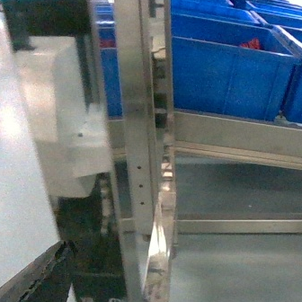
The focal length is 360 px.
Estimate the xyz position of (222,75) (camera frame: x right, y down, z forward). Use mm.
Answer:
(162, -171, 816)

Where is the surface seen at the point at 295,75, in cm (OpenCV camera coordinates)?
(33.7, -17.6, 82.7)

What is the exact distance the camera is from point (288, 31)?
1.067 m

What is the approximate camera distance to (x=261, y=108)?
84.7cm

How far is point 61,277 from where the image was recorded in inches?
3.75

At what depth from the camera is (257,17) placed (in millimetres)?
1306

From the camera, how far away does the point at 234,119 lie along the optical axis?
80.8 centimetres

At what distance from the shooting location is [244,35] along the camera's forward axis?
1.072m

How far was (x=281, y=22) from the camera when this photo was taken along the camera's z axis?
55.59 inches

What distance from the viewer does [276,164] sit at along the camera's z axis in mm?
854

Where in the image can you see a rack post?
(135, 170)
